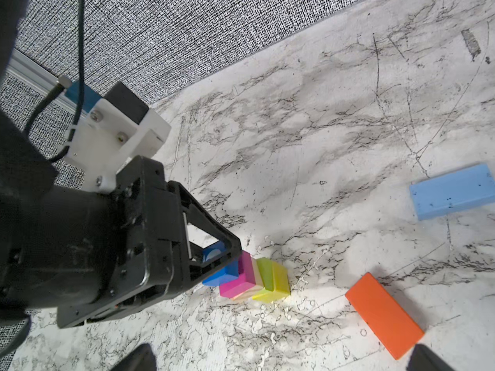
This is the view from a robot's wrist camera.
Question: i'm wondering: would 0.2 m forward take the fingertips past the magenta cube seen at <235, 287>?
Answer: yes

Question: Are the parallel jaws to the right of the orange slab seen at <398, 333>?
Answer: no

Question: which way should the gripper go, right or left, to line up with the blue slab seen at <466, 188>?
Answer: right

Question: If the goal is to move the gripper away from the magenta cube seen at <235, 287>, is the correct sideways direction left or right?
Answer: right

